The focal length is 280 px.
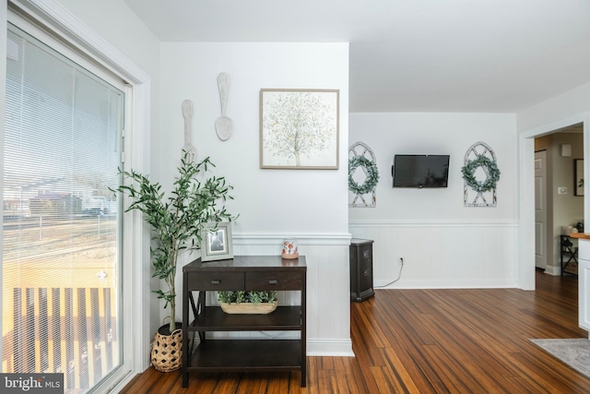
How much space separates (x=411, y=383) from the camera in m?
1.91

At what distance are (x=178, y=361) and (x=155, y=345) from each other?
0.20 meters

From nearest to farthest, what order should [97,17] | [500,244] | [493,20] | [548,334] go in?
1. [97,17]
2. [493,20]
3. [548,334]
4. [500,244]

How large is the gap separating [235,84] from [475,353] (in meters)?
2.92

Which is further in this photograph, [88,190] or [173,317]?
[173,317]

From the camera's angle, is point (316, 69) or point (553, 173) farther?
point (553, 173)

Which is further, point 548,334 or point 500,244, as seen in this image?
point 500,244

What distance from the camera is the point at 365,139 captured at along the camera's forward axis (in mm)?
4102

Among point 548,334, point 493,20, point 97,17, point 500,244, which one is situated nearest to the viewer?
point 97,17

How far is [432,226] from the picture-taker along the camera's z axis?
13.3ft

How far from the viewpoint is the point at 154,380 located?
1.94 m

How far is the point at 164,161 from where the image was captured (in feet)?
7.50

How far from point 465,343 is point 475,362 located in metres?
0.29

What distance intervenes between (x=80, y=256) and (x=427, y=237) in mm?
3971

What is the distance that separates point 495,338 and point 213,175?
287cm

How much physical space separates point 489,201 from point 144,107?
4438 mm

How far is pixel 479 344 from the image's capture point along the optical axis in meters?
2.44

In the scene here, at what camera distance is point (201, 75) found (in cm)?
230

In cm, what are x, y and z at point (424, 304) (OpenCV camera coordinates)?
(155, 128, 340)

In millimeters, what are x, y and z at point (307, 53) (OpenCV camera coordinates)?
(100, -1150, 2281)

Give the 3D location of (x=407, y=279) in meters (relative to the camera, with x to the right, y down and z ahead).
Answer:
(1.60, 1.17, 4.04)

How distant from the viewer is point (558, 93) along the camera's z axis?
3.35 metres

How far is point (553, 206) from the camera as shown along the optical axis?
4727mm
